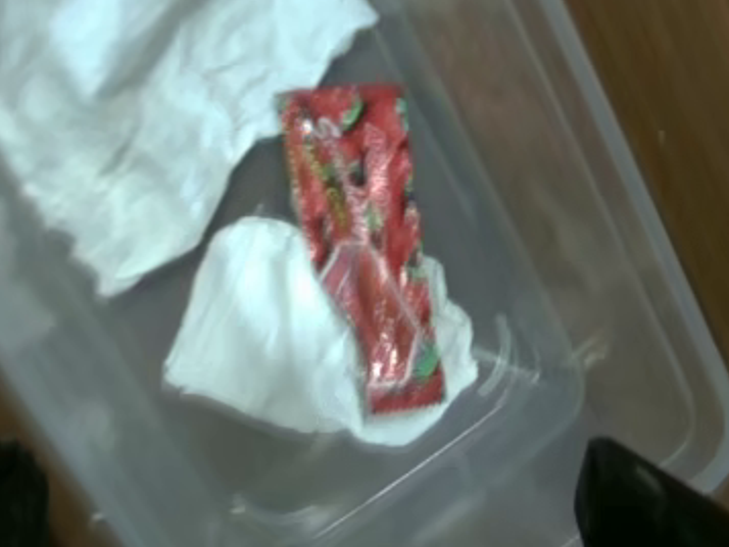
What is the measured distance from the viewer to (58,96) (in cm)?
22.3

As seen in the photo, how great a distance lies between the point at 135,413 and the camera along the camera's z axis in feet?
0.885

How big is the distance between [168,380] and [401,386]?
3.67 inches

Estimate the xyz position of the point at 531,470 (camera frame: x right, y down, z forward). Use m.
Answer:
(0.076, 0.090, 0.314)

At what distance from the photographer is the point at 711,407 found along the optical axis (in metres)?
0.237

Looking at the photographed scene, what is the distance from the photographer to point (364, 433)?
0.283 meters

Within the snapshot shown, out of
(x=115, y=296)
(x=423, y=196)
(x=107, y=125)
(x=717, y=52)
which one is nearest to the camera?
(x=107, y=125)

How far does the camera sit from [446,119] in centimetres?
29.6

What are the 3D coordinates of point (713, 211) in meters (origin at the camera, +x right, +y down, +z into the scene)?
(0.184, -0.033, 0.363)

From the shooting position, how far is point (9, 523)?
0.084 metres

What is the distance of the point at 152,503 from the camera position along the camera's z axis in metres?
0.276

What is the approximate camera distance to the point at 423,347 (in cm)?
27.3

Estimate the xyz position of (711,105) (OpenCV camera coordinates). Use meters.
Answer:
(0.181, -0.089, 0.357)

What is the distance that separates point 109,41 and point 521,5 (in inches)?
5.63

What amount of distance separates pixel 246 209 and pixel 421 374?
3.85 inches

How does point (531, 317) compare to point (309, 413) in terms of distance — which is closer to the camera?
point (309, 413)

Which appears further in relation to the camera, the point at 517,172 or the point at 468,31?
the point at 517,172

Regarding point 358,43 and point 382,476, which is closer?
point 358,43

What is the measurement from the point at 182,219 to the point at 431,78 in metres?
0.125

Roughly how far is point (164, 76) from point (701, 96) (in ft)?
0.903

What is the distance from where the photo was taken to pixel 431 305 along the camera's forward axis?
0.904 ft

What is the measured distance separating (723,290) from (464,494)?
0.182 meters

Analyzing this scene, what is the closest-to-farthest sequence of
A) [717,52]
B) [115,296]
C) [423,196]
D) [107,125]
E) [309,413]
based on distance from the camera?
1. [107,125]
2. [115,296]
3. [309,413]
4. [423,196]
5. [717,52]
